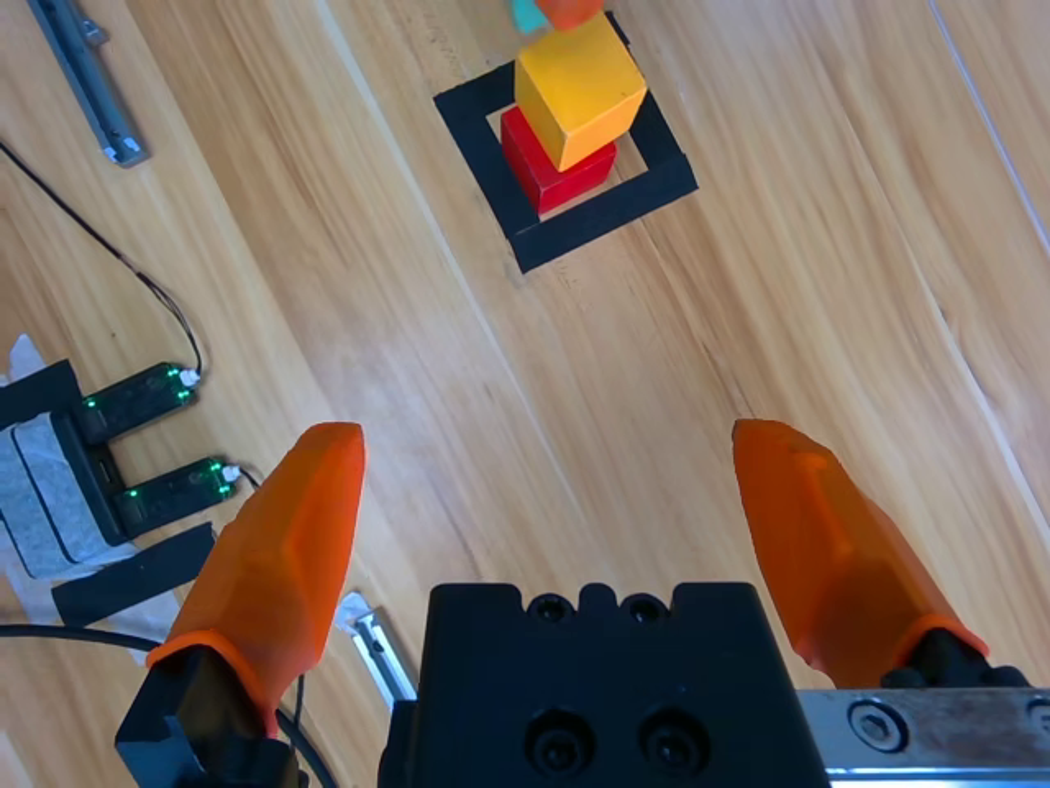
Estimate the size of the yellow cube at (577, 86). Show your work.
Real size ≈ 4.8 cm
Endpoints: (546, 35), (610, 139)
Apparent size = √((610 - 546)² + (139 - 35)²) = 122 px
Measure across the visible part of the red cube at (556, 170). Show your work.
Real size ≈ 5.0 cm
Endpoints: (504, 151), (598, 186)
Apparent size = √((598 - 504)² + (186 - 151)²) = 100 px
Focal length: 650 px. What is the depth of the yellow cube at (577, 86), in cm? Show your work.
Distance = focal length × real size / apparent size = 650 × 4.8 / 122 = 25.6 cm
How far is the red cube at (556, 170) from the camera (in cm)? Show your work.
Distance = focal length × real size / apparent size = 650 × 5.0 / 100 = 32.5 cm
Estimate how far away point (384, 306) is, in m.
0.331
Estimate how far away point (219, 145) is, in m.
0.328
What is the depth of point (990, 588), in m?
0.341
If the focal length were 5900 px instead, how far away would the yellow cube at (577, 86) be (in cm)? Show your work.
Distance = focal length × real size / apparent size = 5900 × 4.8 / 122 = 232.1 cm
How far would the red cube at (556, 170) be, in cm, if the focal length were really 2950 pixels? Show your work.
Distance = focal length × real size / apparent size = 2950 × 5.0 / 100 = 147.5 cm
